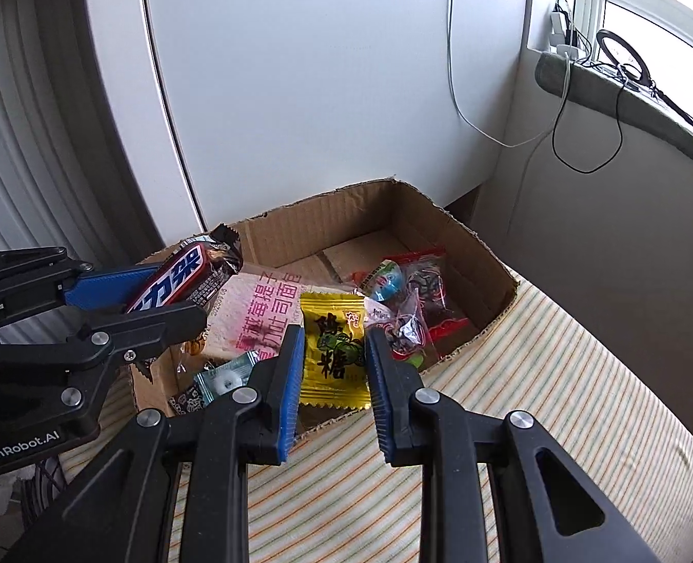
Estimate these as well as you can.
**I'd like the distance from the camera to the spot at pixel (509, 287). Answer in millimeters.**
209 mm

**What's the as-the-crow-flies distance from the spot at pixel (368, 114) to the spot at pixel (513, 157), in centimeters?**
42.4 cm

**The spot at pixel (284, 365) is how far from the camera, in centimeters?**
9.4 cm

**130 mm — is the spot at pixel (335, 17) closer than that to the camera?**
no

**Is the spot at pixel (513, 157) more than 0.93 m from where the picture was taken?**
no

